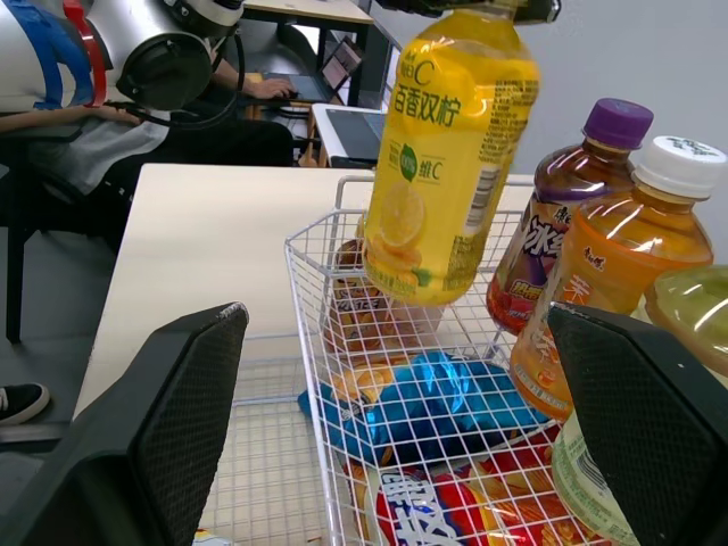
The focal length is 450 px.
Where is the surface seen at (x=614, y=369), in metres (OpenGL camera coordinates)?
(0.043, -0.016, -0.078)

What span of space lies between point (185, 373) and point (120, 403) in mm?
10

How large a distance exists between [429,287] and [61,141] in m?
1.111

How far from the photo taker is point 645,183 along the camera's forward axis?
7.44 inches

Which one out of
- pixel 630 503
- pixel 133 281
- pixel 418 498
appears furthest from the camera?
pixel 133 281

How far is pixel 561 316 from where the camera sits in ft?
0.318

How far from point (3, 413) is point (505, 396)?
1.242 meters

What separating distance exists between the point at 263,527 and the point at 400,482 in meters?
0.115

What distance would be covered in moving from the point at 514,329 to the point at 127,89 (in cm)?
33.1

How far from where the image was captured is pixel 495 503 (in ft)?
0.911

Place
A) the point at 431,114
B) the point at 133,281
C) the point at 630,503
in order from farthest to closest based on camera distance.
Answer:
the point at 133,281 > the point at 431,114 > the point at 630,503

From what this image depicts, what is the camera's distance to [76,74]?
0.992 feet

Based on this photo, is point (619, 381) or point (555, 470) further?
point (555, 470)

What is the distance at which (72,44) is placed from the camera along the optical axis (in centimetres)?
29.4

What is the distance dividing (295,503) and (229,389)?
11.41 inches

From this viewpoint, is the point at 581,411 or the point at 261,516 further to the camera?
the point at 261,516

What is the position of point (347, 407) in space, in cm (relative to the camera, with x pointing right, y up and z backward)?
(-1.5, -9.0, -30.5)

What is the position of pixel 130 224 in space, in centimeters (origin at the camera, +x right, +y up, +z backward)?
(-31.6, 6.9, -58.5)

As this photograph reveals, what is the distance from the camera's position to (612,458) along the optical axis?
3.08 inches

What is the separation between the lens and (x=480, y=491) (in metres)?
0.284

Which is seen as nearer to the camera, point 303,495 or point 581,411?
point 581,411

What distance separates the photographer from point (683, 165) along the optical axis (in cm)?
17.5

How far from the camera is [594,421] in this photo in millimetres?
84
